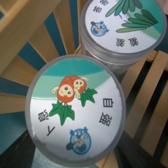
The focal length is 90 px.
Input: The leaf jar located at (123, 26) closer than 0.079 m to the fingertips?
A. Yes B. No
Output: B
